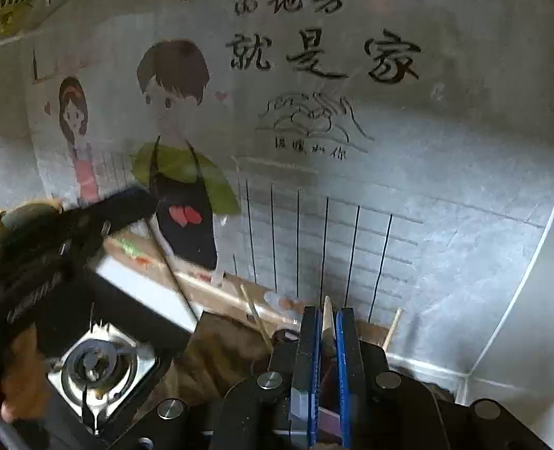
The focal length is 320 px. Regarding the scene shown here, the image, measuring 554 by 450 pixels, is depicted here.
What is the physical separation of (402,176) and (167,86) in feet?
1.188

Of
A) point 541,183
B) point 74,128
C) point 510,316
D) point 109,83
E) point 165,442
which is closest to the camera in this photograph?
point 165,442

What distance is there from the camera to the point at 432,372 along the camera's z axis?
436mm

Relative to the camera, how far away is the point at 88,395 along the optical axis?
447mm

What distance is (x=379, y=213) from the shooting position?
14.43 inches

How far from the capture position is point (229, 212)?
49.8cm

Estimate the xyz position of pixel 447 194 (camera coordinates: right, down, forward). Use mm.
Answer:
(181, -34, 310)

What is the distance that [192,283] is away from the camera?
2.133 feet

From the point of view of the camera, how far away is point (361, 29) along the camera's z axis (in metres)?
0.274

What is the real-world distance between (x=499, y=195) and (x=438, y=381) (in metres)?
0.327

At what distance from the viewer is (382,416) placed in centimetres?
6.5

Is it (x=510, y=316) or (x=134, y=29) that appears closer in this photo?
(x=510, y=316)

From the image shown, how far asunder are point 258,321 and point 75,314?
44.5 cm

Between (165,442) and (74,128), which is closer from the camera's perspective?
(165,442)

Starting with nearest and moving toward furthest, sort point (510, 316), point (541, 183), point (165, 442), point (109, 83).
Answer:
point (165, 442)
point (541, 183)
point (510, 316)
point (109, 83)

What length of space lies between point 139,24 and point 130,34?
29 mm

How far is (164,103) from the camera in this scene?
46.1 cm

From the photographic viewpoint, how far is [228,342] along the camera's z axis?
556mm

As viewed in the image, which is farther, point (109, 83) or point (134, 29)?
point (109, 83)

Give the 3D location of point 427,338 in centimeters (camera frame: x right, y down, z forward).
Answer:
(21.8, 16.9, 41.8)

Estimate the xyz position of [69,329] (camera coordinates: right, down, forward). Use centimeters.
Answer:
(-47.1, 22.0, 58.3)

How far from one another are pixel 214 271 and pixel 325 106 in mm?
377

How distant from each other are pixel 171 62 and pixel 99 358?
0.517 m
